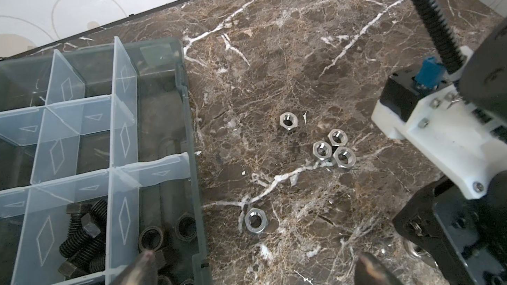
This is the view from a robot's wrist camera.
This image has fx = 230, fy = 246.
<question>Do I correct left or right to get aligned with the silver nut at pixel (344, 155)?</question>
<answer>right</answer>
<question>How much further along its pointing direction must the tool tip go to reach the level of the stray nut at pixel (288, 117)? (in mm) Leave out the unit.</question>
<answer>200</answer>
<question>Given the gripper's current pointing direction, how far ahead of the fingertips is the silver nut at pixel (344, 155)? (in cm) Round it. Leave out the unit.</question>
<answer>17</answer>
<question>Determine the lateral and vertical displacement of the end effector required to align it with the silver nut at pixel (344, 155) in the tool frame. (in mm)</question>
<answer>103 to the right, then 55 down</answer>
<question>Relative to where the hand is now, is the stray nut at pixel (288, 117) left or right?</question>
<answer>right</answer>
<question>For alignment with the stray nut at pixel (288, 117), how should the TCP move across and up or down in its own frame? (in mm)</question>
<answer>42 to the right, then 26 down</answer>
